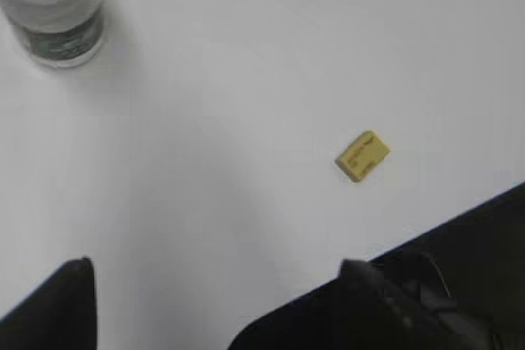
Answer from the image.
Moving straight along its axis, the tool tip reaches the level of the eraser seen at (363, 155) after 26.1 cm.
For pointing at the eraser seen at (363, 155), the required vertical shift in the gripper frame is down.
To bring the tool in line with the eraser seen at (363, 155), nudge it right.
